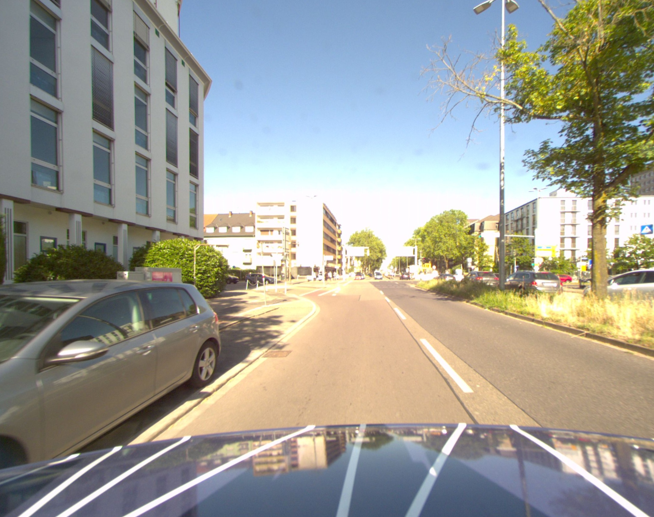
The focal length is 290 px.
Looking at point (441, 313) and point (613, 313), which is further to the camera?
point (441, 313)

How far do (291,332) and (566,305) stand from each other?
8.97 metres

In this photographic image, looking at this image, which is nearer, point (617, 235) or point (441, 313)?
point (441, 313)

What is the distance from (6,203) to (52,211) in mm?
2435

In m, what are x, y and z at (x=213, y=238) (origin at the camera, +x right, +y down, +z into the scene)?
(-25.69, -4.45, 73.15)

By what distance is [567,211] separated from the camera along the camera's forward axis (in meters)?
58.6

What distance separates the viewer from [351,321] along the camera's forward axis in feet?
33.9

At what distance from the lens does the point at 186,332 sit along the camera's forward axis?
3.97 meters

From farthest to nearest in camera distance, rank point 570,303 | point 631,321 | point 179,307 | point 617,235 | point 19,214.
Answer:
point 617,235
point 19,214
point 570,303
point 631,321
point 179,307

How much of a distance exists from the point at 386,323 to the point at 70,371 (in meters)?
8.07

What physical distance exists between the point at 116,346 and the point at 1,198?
39.3ft

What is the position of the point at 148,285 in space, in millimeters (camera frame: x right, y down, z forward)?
(-5772, 929, 10540)

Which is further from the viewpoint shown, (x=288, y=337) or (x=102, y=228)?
(x=102, y=228)

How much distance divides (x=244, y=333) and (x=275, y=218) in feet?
207

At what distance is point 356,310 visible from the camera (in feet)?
42.7

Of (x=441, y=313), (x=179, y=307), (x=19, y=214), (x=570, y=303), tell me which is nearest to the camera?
(x=179, y=307)

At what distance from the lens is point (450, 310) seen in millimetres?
11753

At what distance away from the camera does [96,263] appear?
1024cm

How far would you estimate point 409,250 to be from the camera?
197ft

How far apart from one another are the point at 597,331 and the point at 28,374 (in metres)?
8.98

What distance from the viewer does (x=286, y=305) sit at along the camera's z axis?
15407 millimetres

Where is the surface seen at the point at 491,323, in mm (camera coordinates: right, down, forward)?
(5213, 2049, 8521)

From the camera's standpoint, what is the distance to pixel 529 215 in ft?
211
